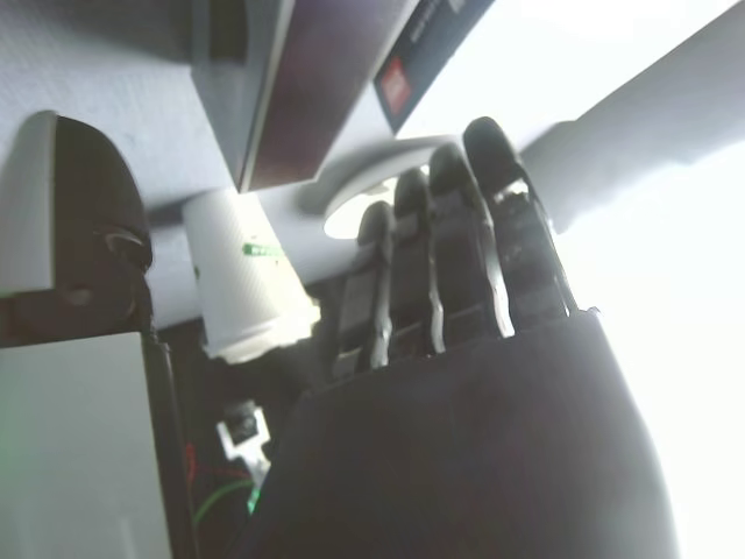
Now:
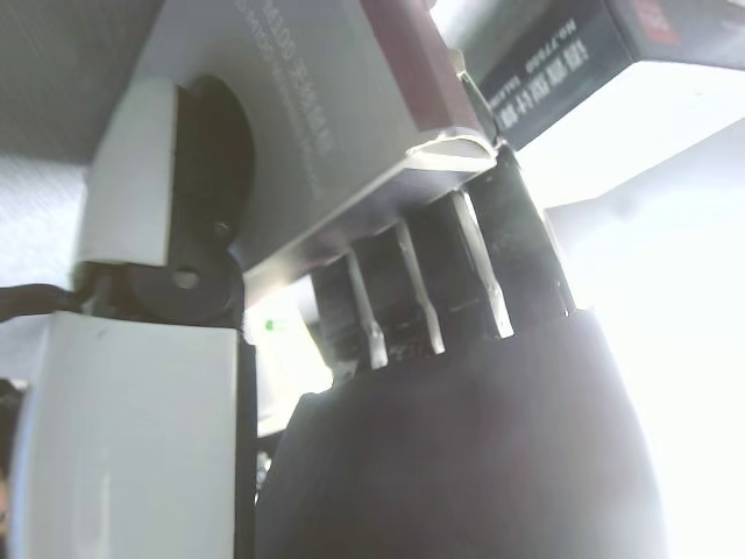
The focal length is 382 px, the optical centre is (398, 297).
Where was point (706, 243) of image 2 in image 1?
[688, 181]
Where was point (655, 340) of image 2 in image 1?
[640, 285]
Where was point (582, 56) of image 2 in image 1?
out of view
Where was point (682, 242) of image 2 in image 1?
[665, 182]
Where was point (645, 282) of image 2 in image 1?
[629, 226]
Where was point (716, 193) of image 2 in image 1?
[698, 128]
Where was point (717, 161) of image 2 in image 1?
[699, 93]
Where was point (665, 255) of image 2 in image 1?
[649, 197]
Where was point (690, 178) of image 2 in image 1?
[673, 114]
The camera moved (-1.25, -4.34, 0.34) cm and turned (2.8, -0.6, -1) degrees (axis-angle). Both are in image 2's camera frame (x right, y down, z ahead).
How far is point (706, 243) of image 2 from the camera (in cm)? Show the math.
Same point in image 1: (688, 181)
Lens distortion: small
Without the rotation = (688, 181) rotated by (-2.8, 0.6, 1) degrees = (692, 205)
Disparity in y = 205 - 243 = -38 px
Pixels from centre = 205 - 297 = -92 px
Depth = (focal length * move down - pixels from centre * move ahead) / disparity = (382 * (-4.34) - (-92) * 0.34) / (-38) = (-1657.88 - (-31.28)) / (-38) = -1626.6 / (-38) = 42.8 cm
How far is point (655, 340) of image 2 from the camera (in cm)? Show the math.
Same point in image 1: (640, 285)
Lens distortion: small
Without the rotation = (640, 285) rotated by (-2.8, 0.6, 1) degrees = (646, 308)
Disparity in y = 308 - 340 = -32 px
Pixels from centre = 308 - 297 = 11 px
Depth = (focal length * move down - pixels from centre * move ahead) / disparity = (382 * (-4.34) - 11 * 0.34) / (-32) = (-1657.88 - 3.74) / (-32) = -1661.62 / (-32) = 51.9 cm
